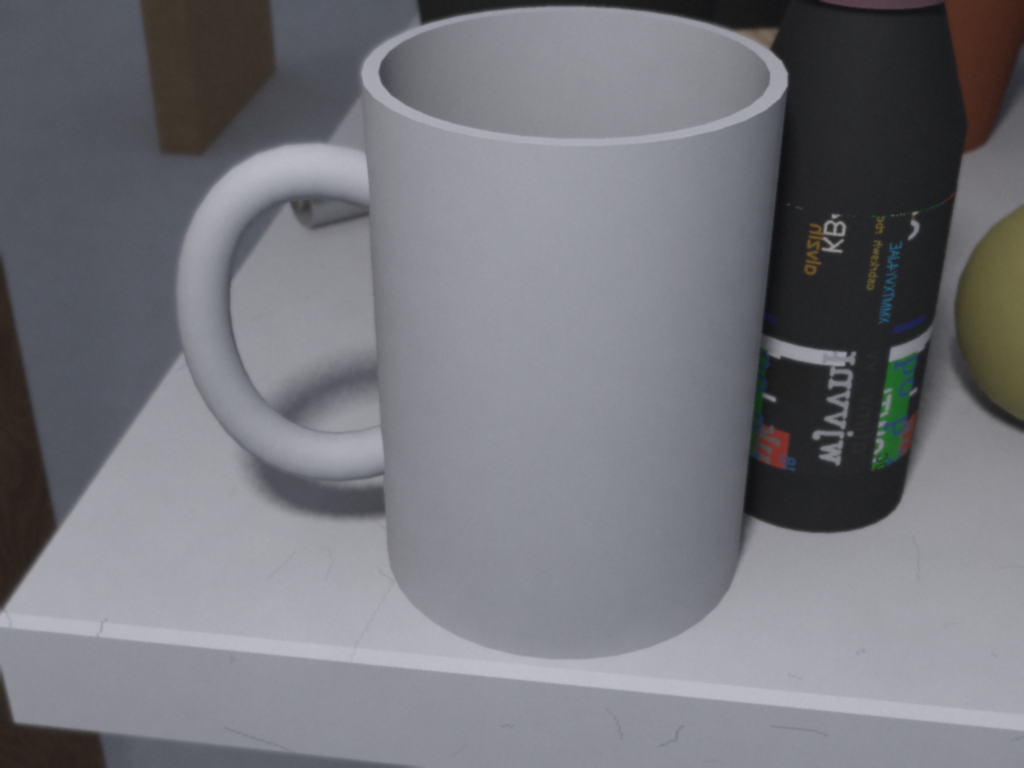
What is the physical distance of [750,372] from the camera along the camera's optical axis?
0.849 ft

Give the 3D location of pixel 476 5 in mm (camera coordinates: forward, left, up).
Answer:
(336, 8, 90)

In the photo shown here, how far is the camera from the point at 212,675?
10.91 inches

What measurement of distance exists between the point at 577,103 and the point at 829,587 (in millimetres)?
110

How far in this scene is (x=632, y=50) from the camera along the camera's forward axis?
0.276 m

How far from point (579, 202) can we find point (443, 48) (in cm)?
6.5

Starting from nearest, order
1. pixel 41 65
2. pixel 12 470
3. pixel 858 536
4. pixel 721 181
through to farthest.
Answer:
pixel 721 181
pixel 858 536
pixel 12 470
pixel 41 65

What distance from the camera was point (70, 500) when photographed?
1.726m

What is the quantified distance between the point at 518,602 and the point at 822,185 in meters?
0.096

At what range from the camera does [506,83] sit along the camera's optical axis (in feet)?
0.919

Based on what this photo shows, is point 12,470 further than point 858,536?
Yes

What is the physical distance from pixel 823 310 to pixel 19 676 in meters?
0.176

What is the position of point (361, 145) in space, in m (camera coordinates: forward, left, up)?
(0.492, 0.052, 0.083)

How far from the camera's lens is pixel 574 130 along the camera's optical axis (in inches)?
11.32

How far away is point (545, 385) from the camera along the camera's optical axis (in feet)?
0.777

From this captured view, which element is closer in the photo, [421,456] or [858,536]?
[421,456]

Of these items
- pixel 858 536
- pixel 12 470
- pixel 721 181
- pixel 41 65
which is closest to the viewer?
pixel 721 181

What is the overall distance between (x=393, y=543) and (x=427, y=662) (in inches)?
1.06

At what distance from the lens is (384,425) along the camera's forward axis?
27.1cm

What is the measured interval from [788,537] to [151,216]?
7.451 feet

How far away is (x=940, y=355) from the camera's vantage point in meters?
0.367

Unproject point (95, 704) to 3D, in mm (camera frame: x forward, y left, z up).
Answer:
(286, 84, -65)
